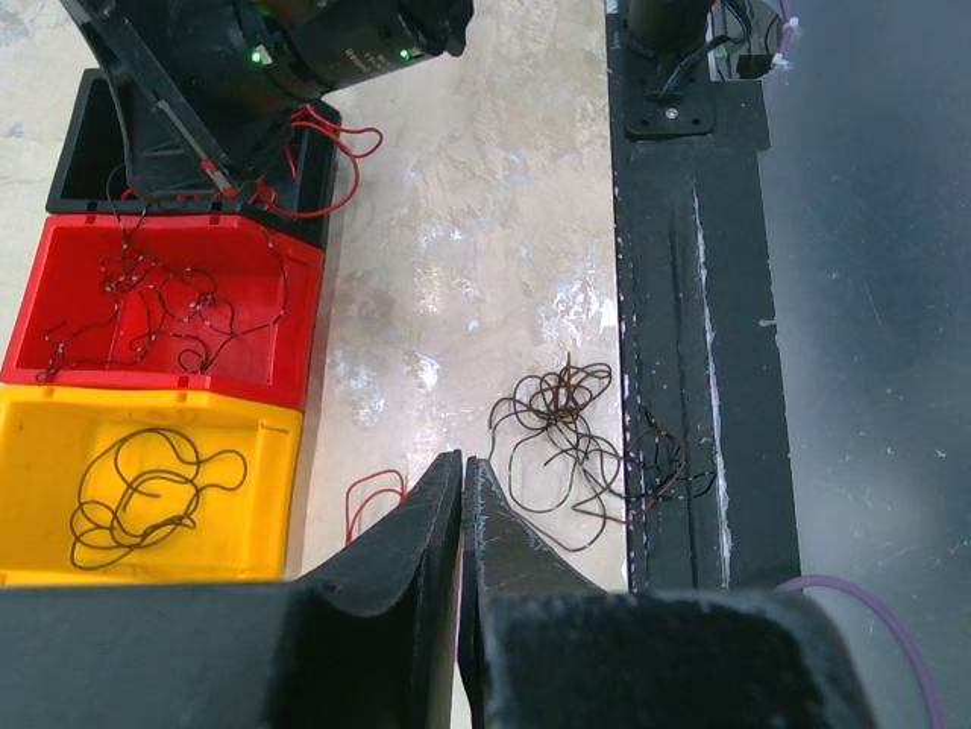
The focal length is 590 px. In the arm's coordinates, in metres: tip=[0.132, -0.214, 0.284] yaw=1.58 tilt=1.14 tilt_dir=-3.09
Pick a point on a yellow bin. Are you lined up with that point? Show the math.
Yellow bin: pixel (129, 486)
Spot straight below the gripper: (517, 518)
Offset right in the picture: about -0.279 m
Offset up in the picture: about 0.023 m
Picture right, in the arm's axes = (cos(yaw), sin(yaw)) = (cos(1.58), sin(1.58)) = (-0.009, 1.000)
Picture up, in the arm's axes = (-sin(yaw), cos(yaw)) = (-1.000, -0.009)
Move = offset right * picture right + offset up * picture up = -0.279 * (-0.009, 1.000) + 0.023 * (-1.000, -0.009) = (-0.020, -0.279) m
Goal = tip + move = (0.132, -0.214) + (-0.020, -0.279) = (0.112, -0.493) m
Distance to move = sqrt((-0.020)^2 + (-0.279)^2) = 0.280 m
Lined up (within 0.02 m)? 0.280 >= 0.02, so no
